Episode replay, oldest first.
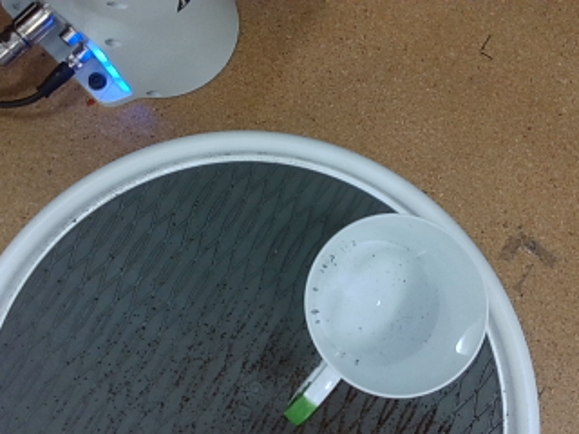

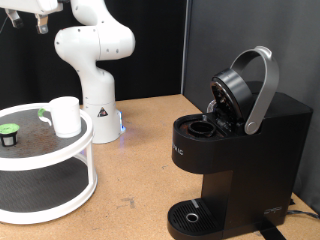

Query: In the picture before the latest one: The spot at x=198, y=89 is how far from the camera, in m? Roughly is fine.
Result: Its depth is about 0.51 m.
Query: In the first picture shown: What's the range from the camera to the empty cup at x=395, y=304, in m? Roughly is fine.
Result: Around 0.29 m.
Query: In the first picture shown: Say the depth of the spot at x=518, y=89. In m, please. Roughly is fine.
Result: 0.52 m from the camera.
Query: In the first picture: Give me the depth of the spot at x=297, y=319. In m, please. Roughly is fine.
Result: 0.30 m from the camera.
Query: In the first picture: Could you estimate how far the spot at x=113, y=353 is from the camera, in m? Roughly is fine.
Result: 0.30 m, roughly.
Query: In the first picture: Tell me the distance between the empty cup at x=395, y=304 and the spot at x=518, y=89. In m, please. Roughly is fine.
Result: I'd say 0.32 m.
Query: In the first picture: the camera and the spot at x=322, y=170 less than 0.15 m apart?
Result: No
